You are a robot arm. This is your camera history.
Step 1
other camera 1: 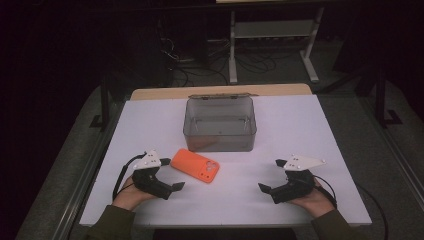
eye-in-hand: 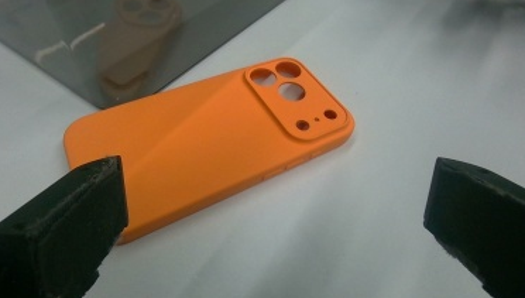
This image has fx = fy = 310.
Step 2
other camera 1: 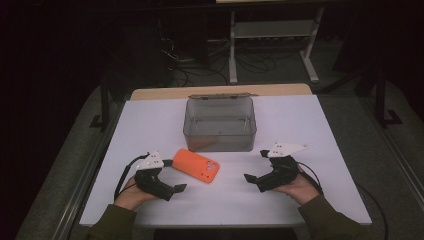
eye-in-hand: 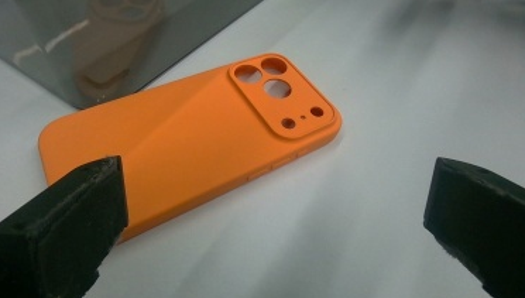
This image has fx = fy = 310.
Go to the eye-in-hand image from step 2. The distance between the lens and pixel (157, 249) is 13.6 cm.
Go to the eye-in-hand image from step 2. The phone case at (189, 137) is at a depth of 15.8 cm.
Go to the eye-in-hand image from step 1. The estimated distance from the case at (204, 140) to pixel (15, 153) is 10.1 cm.
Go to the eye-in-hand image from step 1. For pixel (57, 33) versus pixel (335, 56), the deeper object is pixel (335, 56).
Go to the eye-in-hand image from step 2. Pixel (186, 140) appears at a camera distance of 15.7 cm.
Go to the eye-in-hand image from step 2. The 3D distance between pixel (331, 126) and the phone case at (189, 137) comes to 7.9 cm.
